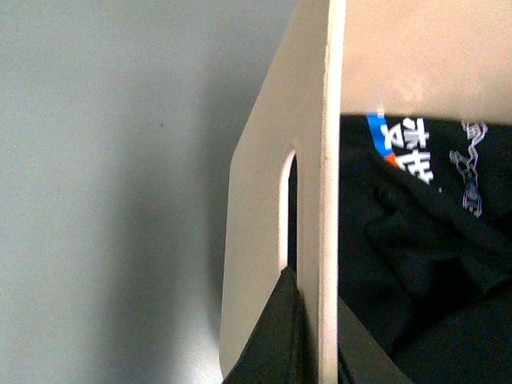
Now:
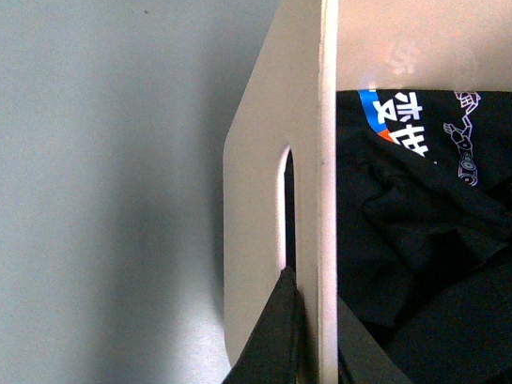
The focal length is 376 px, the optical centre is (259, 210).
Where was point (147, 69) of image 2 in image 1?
[159, 180]
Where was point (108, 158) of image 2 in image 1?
[119, 275]
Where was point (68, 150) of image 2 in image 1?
[79, 268]
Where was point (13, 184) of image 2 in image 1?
[22, 306]
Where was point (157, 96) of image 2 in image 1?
[170, 208]
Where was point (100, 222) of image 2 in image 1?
[109, 344]
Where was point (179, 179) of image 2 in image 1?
[192, 296]
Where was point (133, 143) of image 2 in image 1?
[145, 258]
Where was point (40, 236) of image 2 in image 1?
[48, 361]
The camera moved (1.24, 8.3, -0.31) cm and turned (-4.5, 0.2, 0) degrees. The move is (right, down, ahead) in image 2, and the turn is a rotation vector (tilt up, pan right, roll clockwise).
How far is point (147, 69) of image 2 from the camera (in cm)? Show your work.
Same point in image 1: (159, 180)
Lens distortion: small
Without the rotation = (159, 180) rotated by (4.5, -0.2, 0) degrees = (157, 150)
Disparity in y = 150 − 69 = 81 px
Pixels from centre = 150 − 210 = -60 px
Depth = (focal length × move down − pixels from centre × move ahead) / disparity = (376 × 8.3 − (-60) × (-0.31)) / 81 = (3120.8 − 18.6) / 81 = 3102.2 / 81 = 38.3 cm
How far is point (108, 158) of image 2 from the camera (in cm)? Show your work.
Same point in image 1: (119, 275)
Lens distortion: small
Without the rotation = (119, 275) rotated by (4.5, -0.2, 0) degrees = (119, 245)
Disparity in y = 245 − 158 = 87 px
Pixels from centre = 245 − 210 = 35 px
Depth = (focal length × move down − pixels from centre × move ahead) / disparity = (376 × 8.3 − 35 × (-0.31)) / 87 = (3120.8 − (-10.85)) / 87 = 3131.65 / 87 = 36.0 cm
